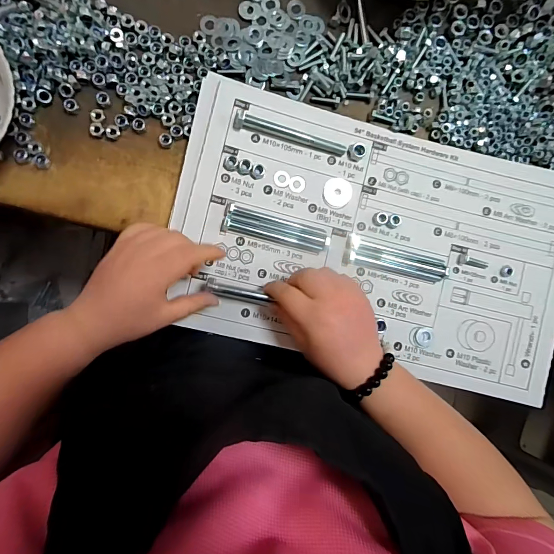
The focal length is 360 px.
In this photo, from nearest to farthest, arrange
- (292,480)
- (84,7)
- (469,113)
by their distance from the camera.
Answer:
(292,480)
(84,7)
(469,113)

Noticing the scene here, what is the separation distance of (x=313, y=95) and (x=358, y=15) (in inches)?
3.83

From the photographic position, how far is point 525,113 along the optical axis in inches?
15.06

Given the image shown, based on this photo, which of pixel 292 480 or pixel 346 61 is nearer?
pixel 292 480

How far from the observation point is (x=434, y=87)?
385 millimetres

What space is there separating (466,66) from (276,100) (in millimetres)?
210

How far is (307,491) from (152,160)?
0.318 metres

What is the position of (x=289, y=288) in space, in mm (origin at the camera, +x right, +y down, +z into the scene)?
(11, 10, 309)

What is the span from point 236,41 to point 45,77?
0.186 meters

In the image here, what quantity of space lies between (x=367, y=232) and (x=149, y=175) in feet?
0.745

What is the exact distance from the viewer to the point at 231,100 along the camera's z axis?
0.352m

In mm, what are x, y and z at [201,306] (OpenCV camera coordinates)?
(-64, 25, 306)

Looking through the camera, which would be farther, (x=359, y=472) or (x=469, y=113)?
(x=469, y=113)

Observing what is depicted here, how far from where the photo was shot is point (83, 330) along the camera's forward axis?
266 millimetres

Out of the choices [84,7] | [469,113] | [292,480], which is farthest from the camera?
[469,113]

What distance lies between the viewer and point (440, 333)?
1.229ft

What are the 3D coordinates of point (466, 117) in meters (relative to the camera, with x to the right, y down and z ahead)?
(0.202, -0.170, 0.385)

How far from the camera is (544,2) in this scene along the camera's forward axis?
39.2 centimetres

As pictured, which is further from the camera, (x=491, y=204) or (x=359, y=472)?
(x=491, y=204)

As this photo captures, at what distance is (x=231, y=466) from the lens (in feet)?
0.679

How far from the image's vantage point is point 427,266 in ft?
1.224

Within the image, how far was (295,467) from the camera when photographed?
0.218 m

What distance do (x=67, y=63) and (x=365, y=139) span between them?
297mm
